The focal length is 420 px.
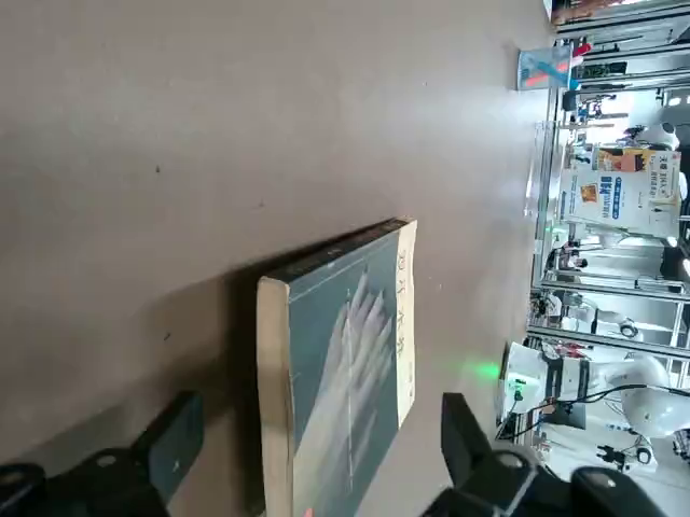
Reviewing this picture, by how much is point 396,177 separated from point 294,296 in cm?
20.4

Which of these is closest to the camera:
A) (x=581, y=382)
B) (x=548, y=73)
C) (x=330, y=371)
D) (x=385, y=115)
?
(x=330, y=371)

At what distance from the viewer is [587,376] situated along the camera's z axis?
42.85 inches

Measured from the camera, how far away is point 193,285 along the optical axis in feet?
0.54

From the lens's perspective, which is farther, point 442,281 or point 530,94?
point 530,94

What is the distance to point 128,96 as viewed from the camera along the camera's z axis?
133mm

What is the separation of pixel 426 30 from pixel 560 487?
376 mm

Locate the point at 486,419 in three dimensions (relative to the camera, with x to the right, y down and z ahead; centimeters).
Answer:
(32.6, 36.3, 97.2)

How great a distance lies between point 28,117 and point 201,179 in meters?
0.06

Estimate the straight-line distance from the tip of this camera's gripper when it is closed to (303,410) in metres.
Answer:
0.03

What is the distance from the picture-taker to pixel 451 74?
443mm

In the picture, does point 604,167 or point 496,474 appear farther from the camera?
point 604,167

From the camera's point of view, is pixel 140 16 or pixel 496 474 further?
pixel 140 16

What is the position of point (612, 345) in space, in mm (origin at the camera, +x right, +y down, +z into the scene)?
(1084, 329, 1690)

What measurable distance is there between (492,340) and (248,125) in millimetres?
848

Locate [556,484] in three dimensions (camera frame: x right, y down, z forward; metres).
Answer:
(0.049, 0.051, 0.096)

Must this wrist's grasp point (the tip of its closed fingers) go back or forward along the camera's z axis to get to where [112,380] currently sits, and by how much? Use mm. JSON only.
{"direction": "back", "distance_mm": 18}

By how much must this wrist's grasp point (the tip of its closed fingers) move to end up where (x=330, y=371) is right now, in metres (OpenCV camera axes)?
(0.000, 0.001, 0.045)

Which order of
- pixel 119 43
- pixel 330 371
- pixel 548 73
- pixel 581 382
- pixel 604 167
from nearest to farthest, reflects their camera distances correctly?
1. pixel 119 43
2. pixel 330 371
3. pixel 548 73
4. pixel 581 382
5. pixel 604 167

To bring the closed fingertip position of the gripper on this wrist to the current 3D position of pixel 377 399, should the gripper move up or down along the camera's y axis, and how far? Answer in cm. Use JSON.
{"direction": "down", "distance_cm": 4.1}

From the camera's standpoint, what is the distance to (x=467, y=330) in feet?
2.16

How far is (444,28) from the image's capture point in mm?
409

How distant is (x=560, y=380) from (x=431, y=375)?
31.19 inches

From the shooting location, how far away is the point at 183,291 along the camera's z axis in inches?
6.34

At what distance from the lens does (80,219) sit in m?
0.12

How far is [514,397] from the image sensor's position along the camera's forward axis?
115.6 cm

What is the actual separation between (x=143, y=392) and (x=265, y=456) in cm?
5.8
